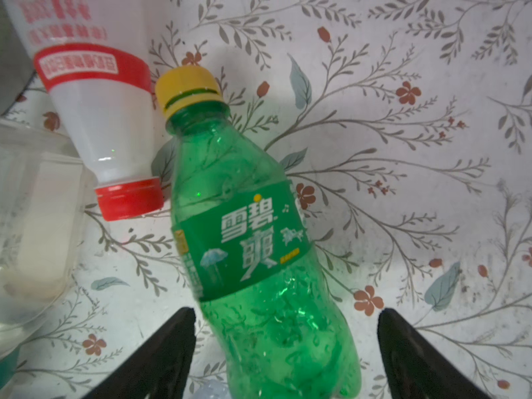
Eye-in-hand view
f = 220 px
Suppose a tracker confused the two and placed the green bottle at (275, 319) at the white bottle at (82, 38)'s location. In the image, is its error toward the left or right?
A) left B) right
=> A) left
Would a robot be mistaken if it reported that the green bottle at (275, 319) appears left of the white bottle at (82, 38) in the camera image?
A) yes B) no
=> A) yes
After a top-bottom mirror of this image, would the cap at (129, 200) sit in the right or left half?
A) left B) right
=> A) left
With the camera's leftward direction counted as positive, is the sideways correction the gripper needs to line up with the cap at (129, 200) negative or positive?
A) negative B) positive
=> B) positive
